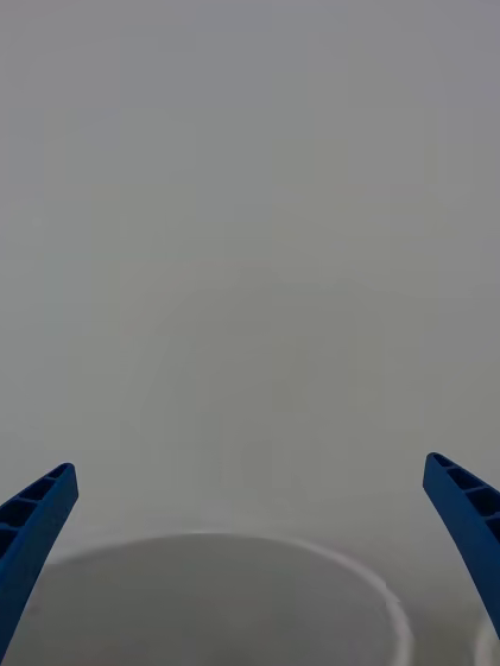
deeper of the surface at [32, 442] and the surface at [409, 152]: surface at [32, 442]
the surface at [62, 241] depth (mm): 379
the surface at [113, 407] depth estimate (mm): 364
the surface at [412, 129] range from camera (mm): 306
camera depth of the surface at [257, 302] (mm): 337
